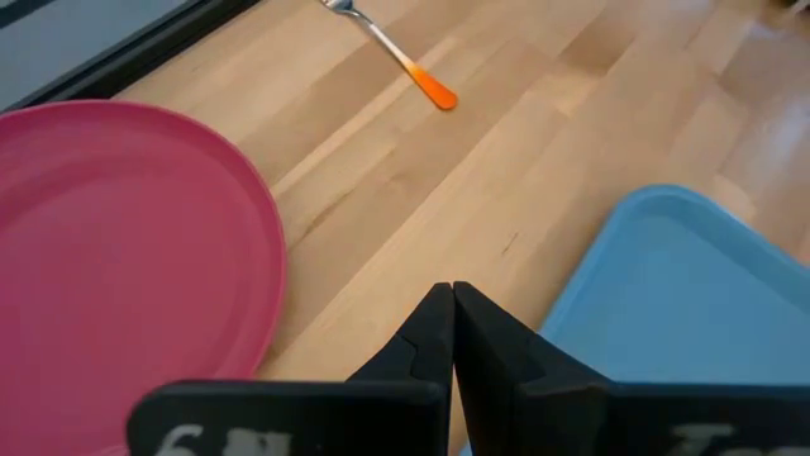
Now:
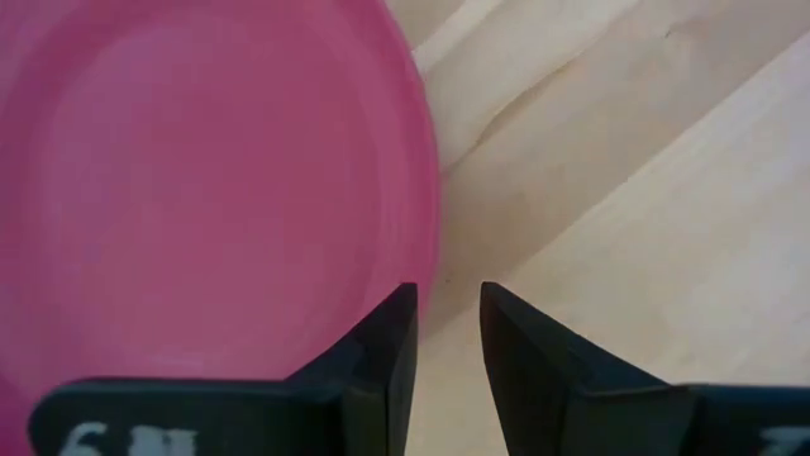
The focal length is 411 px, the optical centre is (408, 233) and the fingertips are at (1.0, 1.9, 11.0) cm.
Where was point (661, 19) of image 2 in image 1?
[386, 174]
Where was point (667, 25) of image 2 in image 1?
[389, 177]
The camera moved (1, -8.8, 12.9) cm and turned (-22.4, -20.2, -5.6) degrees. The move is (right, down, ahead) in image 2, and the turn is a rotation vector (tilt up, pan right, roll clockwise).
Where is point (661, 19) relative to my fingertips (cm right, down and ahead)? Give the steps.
Match in image 1: (386, 174)
Lens distortion: small
Without the rotation = (386, 174) rotated by (22.4, 20.2, 5.6) degrees = (561, -14)
Disparity in x = 561 − 661 = -100 px
Pixels from centre = 561 − 408 = 153 px
Depth = (focal length × move right − pixels from centre × move ahead) ÷ disparity = (411 × 1 − 153 × 12.9) ÷ (-100) = (411 − 1973.7) ÷ (-100) = -1562.7 ÷ (-100) = 15.6 cm
Right of the camera = (x − centre x) × depth ÷ focal length = (661 − 408) × 15.6 ÷ 411 = 9.6 cm
Down from the camera = (y − centre y) × depth ÷ focal length = (19 − 233) × 15.6 ÷ 411 = -8.1 cm
Offset = (right, down, depth) − fingertips = (9.6, -8.1, 15.6) − (1.0, 1.9, 11.0) = (8.6, -10.0, 4.6) cm
Is that point where the fingertips would close? no
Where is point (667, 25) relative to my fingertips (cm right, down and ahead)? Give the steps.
Match in image 1: (389, 177)
Lens distortion: small
Without the rotation = (389, 177) rotated by (22.4, 20.2, 5.6) degrees = (565, -10)
Disparity in x = 565 − 667 = -102 px
Pixels from centre = 565 − 408 = 157 px
Depth = (focal length × move right − pixels from centre × move ahead) ÷ disparity = (411 × 1 − 157 × 12.9) ÷ (-102) = (411 − 2025.3) ÷ (-102) = -1614.3 ÷ (-102) = 15.8 cm
Right of the camera ≈ 10.1 cm
Down from the camera ≈ -8.0 cm
Offset = (right, down, depth) − fingertips = (10.1, -8.0, 15.8) − (1.0, 1.9, 11.0) = (9.1, -9.9, 4.8) cm
Is that point where the fingertips would close? no
